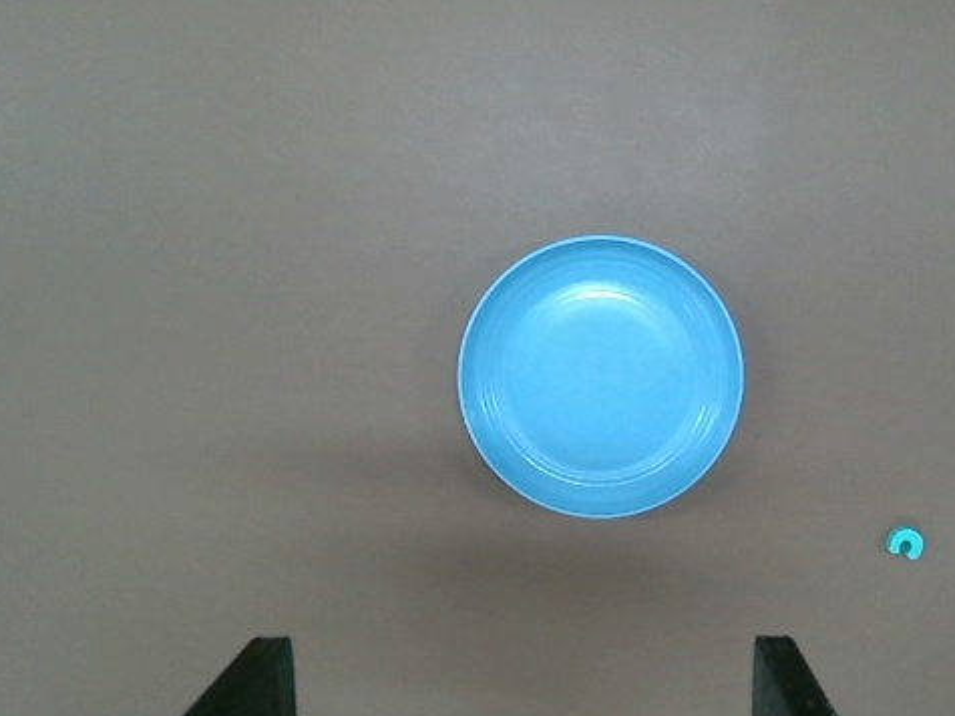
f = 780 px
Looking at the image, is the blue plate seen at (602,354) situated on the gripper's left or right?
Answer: right
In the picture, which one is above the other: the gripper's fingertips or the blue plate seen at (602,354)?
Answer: the blue plate seen at (602,354)
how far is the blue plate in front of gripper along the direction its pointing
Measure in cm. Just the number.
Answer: 39.8
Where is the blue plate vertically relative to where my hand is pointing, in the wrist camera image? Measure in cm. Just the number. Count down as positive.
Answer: -3.0
